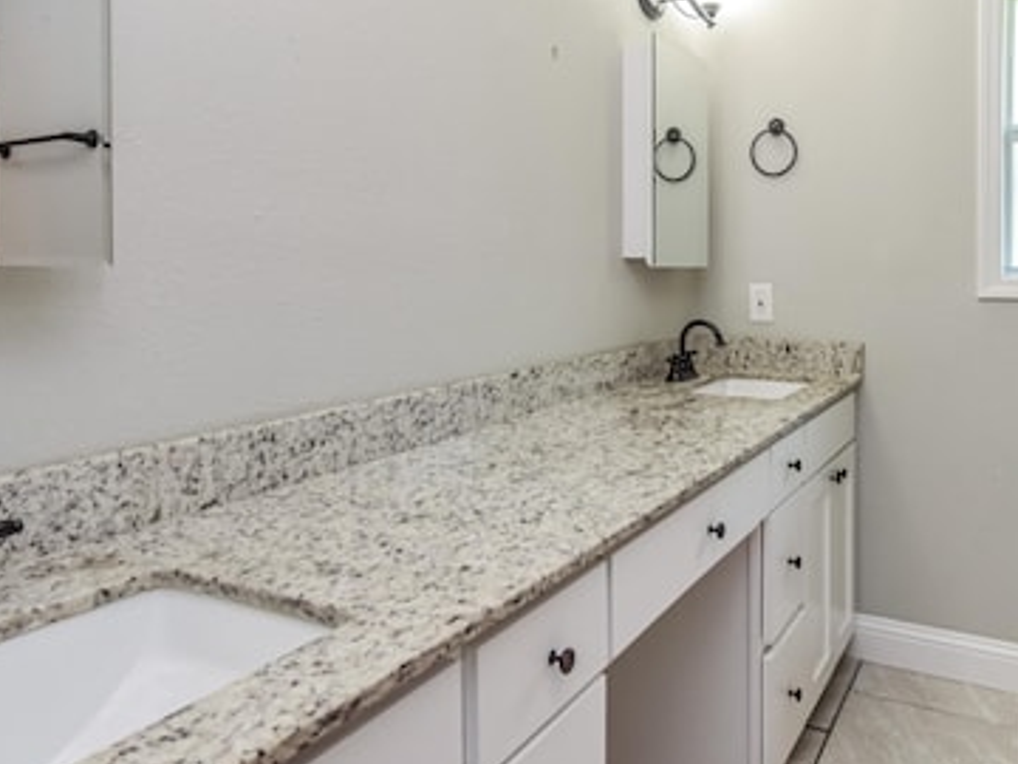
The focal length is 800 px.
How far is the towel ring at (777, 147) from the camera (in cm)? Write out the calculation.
Opposite edges: (775, 116), (775, 179)
Physical span ≈ 20.3 cm
Apparent span = 179 - 116 = 63 px
Depth = focal length · physical span / apparent span = 800 · 20.3 / 63 = 257.8 cm
